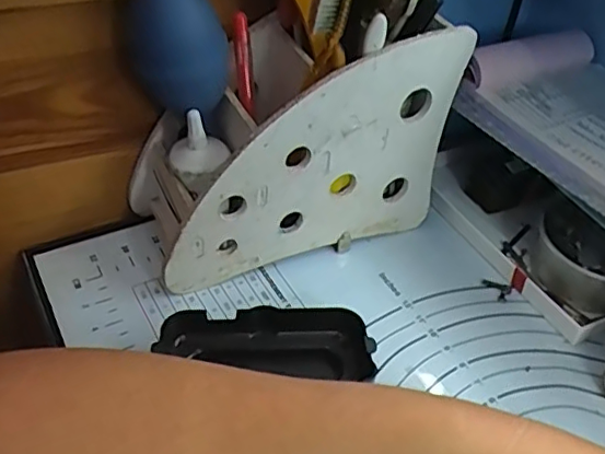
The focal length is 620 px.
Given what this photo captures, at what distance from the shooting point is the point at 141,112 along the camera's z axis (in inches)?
14.32

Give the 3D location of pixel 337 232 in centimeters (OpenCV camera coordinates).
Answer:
(2.2, 0.4, 40.0)

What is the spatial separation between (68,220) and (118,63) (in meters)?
0.114

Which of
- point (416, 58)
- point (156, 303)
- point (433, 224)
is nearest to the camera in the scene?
point (416, 58)

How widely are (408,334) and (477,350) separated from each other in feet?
0.134

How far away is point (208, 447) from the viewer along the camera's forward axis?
9.12 inches

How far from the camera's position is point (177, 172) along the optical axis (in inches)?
13.84

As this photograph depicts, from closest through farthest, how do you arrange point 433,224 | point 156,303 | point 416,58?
1. point 416,58
2. point 156,303
3. point 433,224

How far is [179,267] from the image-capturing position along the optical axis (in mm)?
358

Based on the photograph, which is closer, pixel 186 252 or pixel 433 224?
pixel 186 252

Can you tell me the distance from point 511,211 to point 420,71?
0.161m

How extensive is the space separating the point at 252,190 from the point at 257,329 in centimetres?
7.6

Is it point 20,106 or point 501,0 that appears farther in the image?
point 501,0

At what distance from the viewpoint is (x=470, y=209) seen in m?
0.454

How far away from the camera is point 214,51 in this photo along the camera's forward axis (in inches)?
13.54

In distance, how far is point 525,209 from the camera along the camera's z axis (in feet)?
1.478

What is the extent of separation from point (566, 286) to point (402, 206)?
11.5 cm

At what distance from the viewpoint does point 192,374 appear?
254 millimetres

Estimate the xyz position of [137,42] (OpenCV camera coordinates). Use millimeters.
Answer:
(-81, -91, 310)

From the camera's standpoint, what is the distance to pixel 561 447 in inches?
8.34

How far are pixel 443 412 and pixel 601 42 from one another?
1.023 feet

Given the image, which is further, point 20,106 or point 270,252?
point 270,252

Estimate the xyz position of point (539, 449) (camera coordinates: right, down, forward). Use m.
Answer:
(0.081, 0.076, 0.210)
